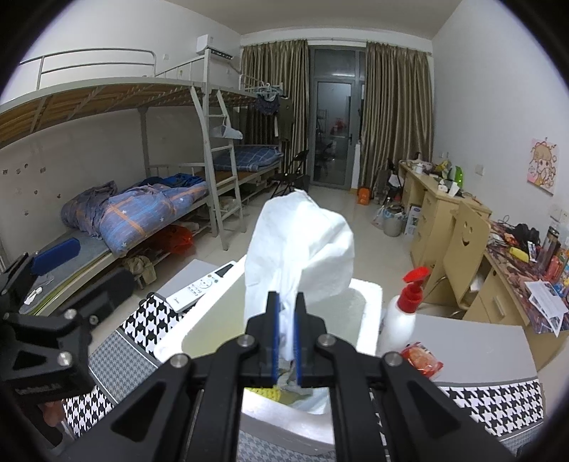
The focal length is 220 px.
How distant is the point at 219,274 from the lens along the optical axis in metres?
0.47

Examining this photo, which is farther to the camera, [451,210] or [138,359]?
[451,210]

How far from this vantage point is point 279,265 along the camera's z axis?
0.460ft

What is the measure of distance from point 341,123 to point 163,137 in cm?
275.3

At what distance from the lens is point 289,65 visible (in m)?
2.77

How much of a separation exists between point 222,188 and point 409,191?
205.4 centimetres

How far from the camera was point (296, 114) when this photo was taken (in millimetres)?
3172

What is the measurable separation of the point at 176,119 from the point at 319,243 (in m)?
2.99

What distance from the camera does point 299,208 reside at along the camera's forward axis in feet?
0.55

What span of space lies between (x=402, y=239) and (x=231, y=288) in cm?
239.9

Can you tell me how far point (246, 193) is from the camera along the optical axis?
2.98 m

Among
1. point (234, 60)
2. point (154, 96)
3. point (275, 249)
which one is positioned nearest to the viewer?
point (275, 249)

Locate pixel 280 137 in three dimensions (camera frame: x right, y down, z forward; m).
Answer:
(-0.077, -1.629, 3.119)

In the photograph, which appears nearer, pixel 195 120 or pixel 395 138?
pixel 195 120

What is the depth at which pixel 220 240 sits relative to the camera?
6.854ft

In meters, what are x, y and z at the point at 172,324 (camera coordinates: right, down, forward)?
(-0.213, 0.155, 0.352)

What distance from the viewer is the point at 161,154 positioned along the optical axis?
2.21 metres
